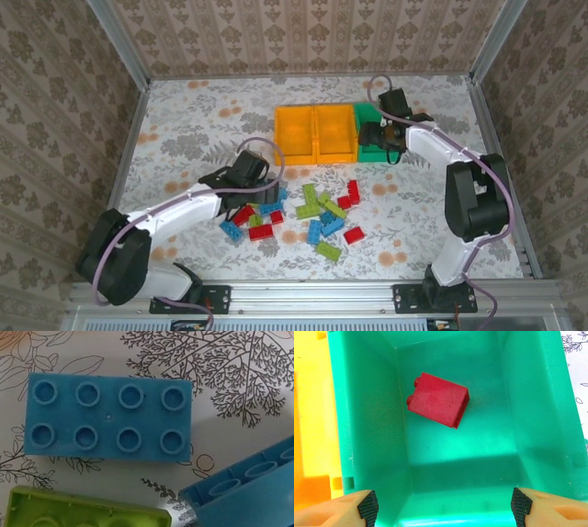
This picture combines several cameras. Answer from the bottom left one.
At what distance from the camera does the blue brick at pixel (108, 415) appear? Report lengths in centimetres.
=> Its depth is about 13 centimetres.
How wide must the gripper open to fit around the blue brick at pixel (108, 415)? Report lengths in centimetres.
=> About 3 centimetres.
